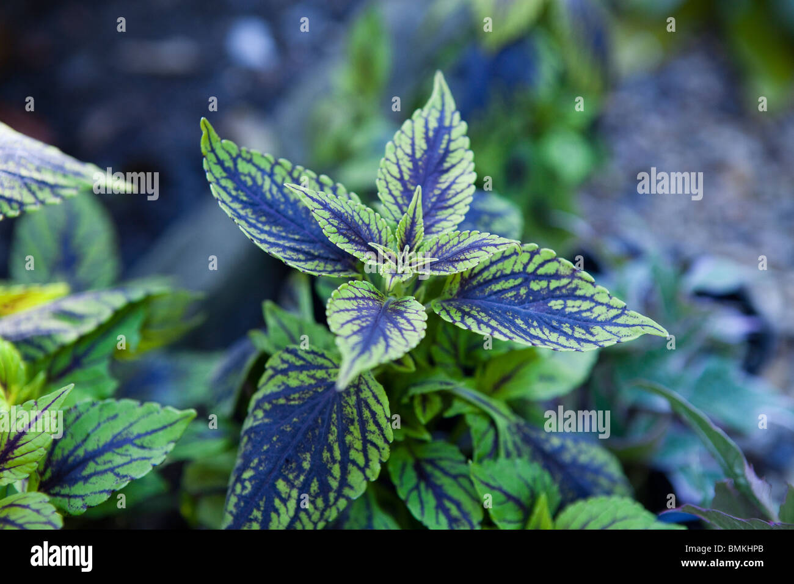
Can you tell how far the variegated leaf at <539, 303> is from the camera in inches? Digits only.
11.0

